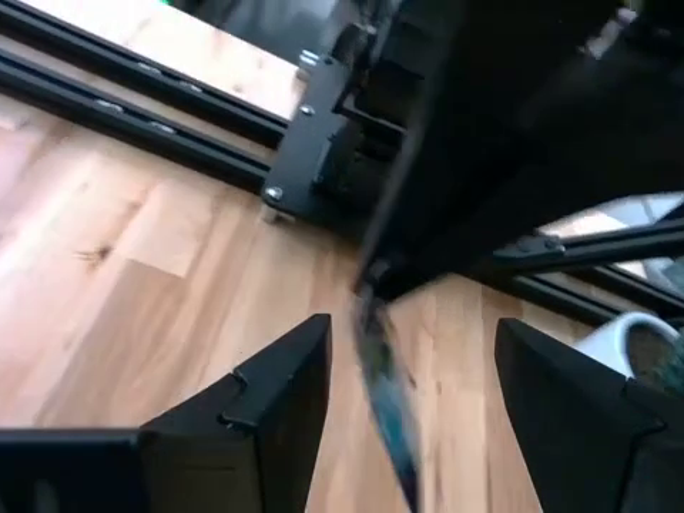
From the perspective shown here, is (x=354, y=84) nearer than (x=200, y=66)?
Yes

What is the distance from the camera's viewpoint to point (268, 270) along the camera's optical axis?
0.320m

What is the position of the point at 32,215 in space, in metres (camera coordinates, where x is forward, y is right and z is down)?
(0.283, -0.179, -0.023)

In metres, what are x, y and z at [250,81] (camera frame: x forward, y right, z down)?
(0.426, -0.082, -0.158)

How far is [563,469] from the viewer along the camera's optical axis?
0.243 feet

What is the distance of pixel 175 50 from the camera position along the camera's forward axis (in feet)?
1.354

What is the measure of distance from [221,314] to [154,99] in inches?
7.28

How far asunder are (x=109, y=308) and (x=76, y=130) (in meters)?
0.140

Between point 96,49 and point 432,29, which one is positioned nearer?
point 432,29

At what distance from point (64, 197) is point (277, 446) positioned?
0.288 m

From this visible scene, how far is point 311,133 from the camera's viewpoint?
378 millimetres

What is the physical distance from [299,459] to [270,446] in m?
0.018

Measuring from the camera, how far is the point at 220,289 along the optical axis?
298 mm

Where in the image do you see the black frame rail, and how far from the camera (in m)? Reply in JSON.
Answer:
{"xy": [109, 106], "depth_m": 0.329}

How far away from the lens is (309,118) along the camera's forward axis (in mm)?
389

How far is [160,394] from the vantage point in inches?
9.86

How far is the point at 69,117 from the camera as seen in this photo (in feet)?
1.077

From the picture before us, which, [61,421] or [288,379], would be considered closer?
[288,379]
